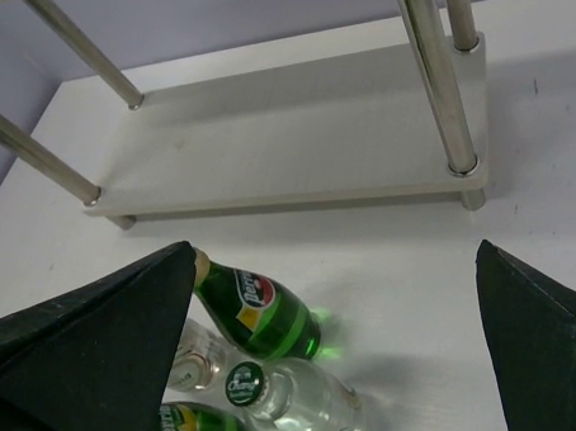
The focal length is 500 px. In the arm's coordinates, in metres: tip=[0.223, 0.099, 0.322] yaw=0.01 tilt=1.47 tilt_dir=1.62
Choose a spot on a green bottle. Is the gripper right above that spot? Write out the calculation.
Green bottle: at (259, 316)
Where the gripper would land: (487, 423)
Error right in the image ≈ -0.154 m
Error up in the image ≈ 0.072 m
Image right, in the arm's axes = (cos(yaw), sin(yaw)) = (cos(0.01), sin(0.01)) = (1.000, 0.010)
Image up, in the arm's axes = (-sin(yaw), cos(yaw)) = (-0.010, 1.000)
Move = error right × image right + error up × image up = -0.154 × (1.000, 0.010) + 0.072 × (-0.010, 1.000) = (-0.155, 0.070) m
Goal = tip + move = (0.223, 0.099) + (-0.155, 0.070) = (0.068, 0.169) m
Length of the move = √((-0.155)² + 0.070²) = 0.170 m
Lined up (within 0.02 m)? 0.170 ≥ 0.02, so no
